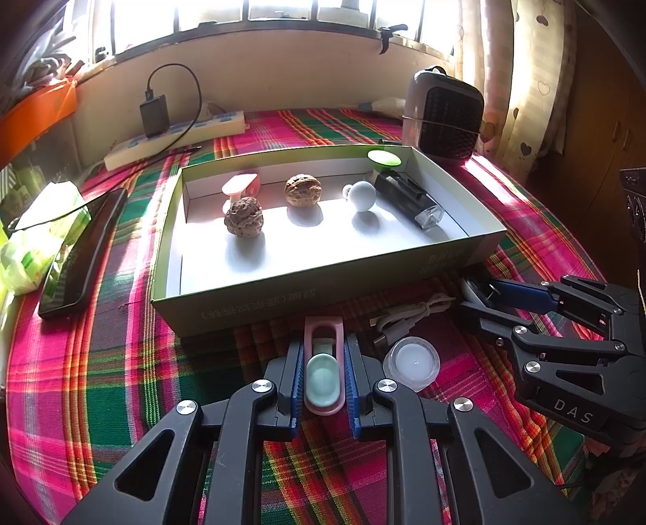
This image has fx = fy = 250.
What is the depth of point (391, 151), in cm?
23.6
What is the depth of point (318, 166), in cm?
22.7
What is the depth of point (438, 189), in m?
0.22
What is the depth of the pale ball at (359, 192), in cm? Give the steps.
Real size ≈ 2.4 cm
Opposite edges: (352, 184), (371, 207)
Size in the image = √((371 − 352)² + (207 − 184)²) = 30 px
Distance = focal length × real size ÷ size in the image = 250 × 2.4 ÷ 30 = 20.0 cm
